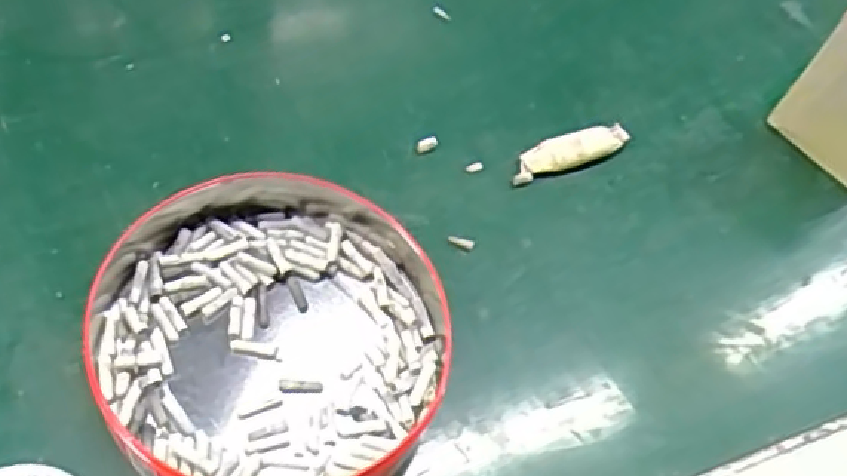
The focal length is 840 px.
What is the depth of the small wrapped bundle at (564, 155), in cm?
74.8
